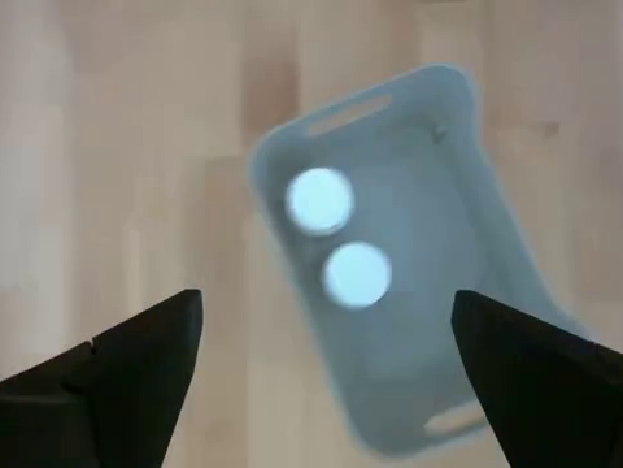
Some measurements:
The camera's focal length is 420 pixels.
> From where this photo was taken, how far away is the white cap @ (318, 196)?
9.4 in
